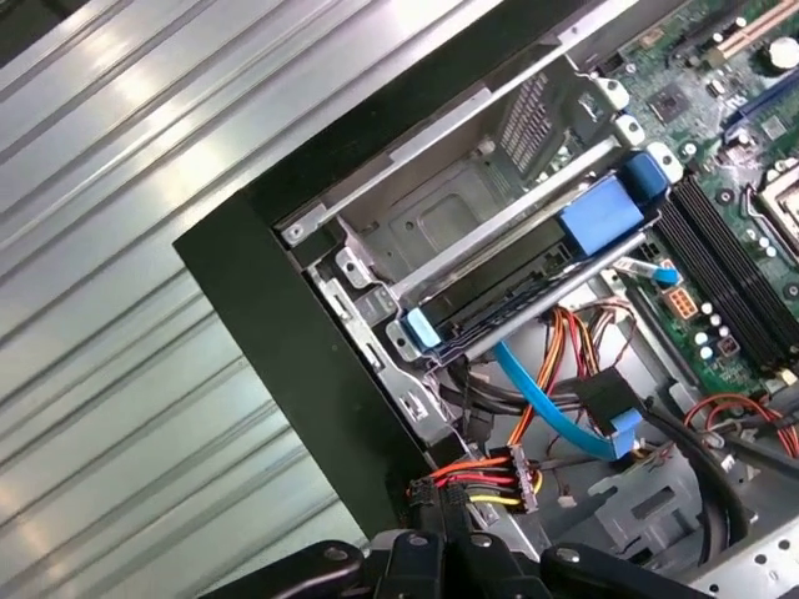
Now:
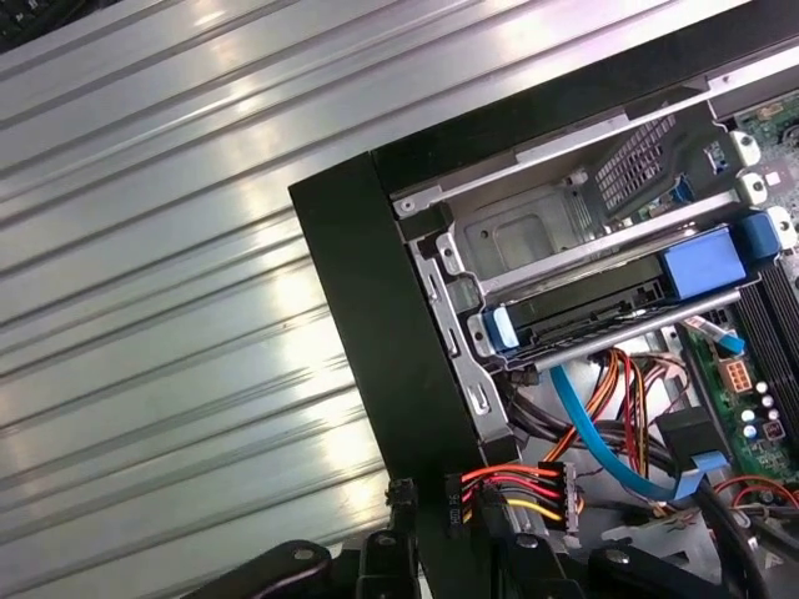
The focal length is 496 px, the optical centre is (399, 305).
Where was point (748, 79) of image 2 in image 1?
[596, 25]
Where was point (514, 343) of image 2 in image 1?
[436, 341]
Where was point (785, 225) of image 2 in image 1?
[668, 159]
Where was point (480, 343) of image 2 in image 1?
[403, 349]
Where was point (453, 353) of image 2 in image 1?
[377, 367]
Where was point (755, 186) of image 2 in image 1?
[631, 127]
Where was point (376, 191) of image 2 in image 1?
[259, 226]
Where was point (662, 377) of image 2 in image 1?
[612, 322]
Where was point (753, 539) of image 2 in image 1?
[729, 457]
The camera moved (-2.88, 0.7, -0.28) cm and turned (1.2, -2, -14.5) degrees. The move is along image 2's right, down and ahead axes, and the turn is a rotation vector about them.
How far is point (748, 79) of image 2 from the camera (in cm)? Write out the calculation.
In image 1: (596, 25)
Lens distortion: small
Corrected for the turn = (596, 25) rotated by (-1.2, 2, 14.5) degrees = (677, 94)
Parallax in x = 677 - 748 = -71 px
Pixels from centre = 677 - 399 = 278 px
Depth = (focal length × move right - pixels from centre × move ahead) / parallax = (496 × (-2.88) - 278 × (-0.28)) / (-71) = (-1428.48 - (-77.84)) / (-71) = -1350.64 / (-71) = 19.0 cm
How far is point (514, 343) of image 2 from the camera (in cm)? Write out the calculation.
In image 1: (436, 341)
Lens distortion: small
Corrected for the turn = (436, 341) rotated by (-1.2, 2, 14.5) degrees = (442, 362)
Parallax in x = 442 - 514 = -72 px
Pixels from centre = 442 - 399 = 43 px
Depth = (focal length × move right - pixels from centre × move ahead) / parallax = (496 × (-2.88) - 43 × (-0.28)) / (-72) = (-1428.48 - (-12.04)) / (-72) = -1416.44 / (-72) = 19.7 cm
